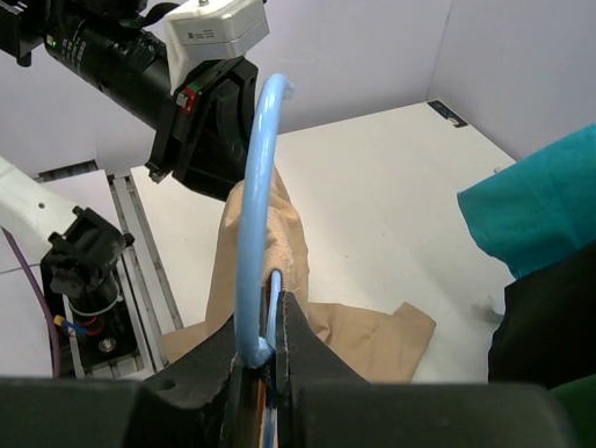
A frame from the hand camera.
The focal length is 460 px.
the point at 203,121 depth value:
31 centimetres.
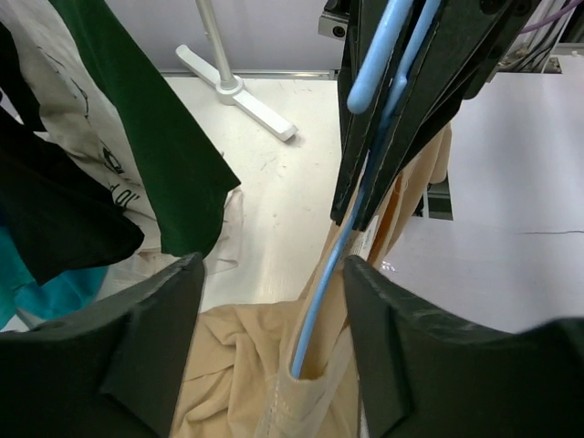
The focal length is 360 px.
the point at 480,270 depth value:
51 centimetres.
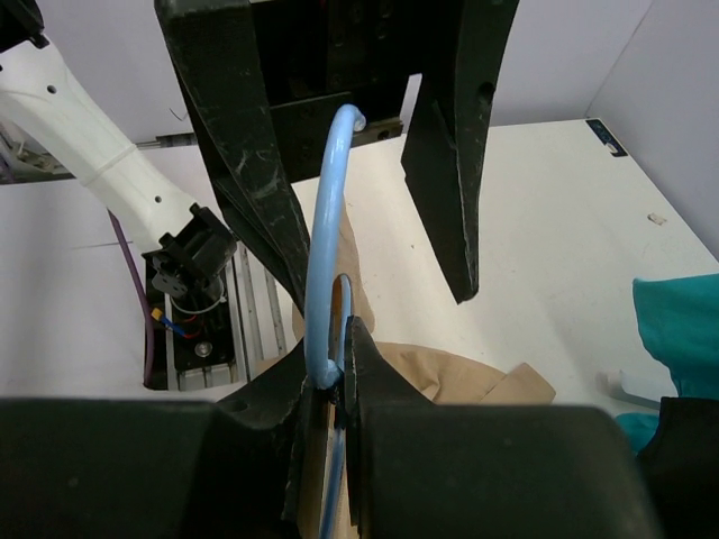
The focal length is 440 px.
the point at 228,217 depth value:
19 centimetres.
